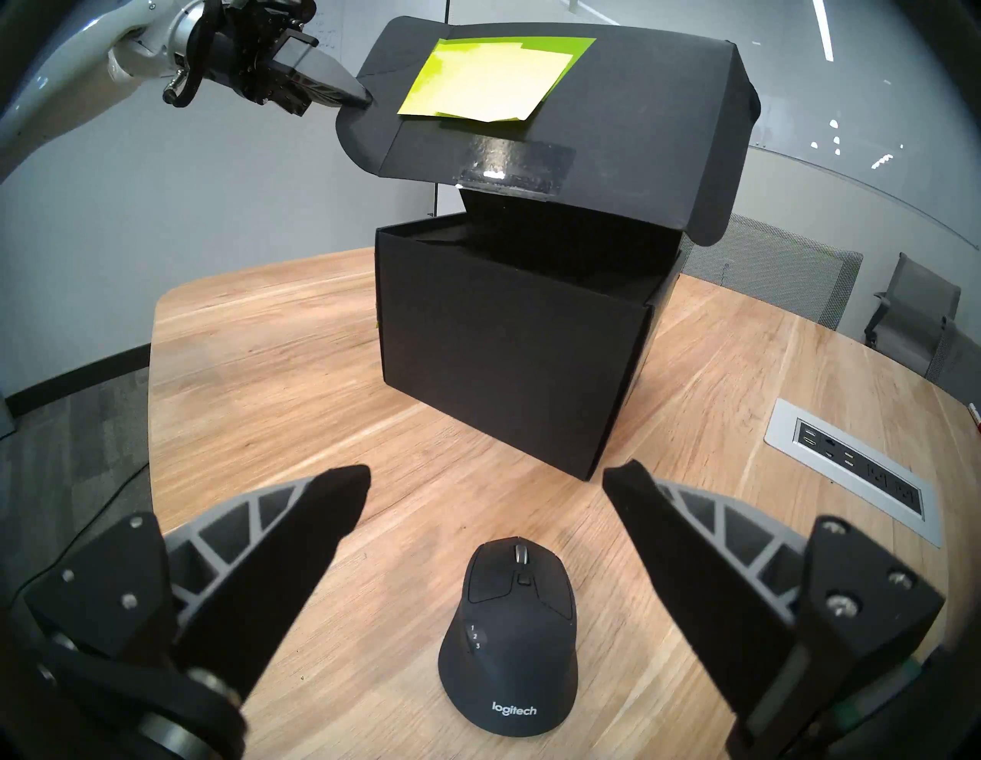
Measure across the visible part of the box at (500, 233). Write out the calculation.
Actual size ≈ 33.9 cm
Edge pixels: (419, 399), (604, 26)
Size in pixels = √((604 − 419)² + (399 − 26)²) = 416 px
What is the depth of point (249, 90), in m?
0.259
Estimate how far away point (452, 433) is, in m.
0.328
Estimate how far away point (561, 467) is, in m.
0.301
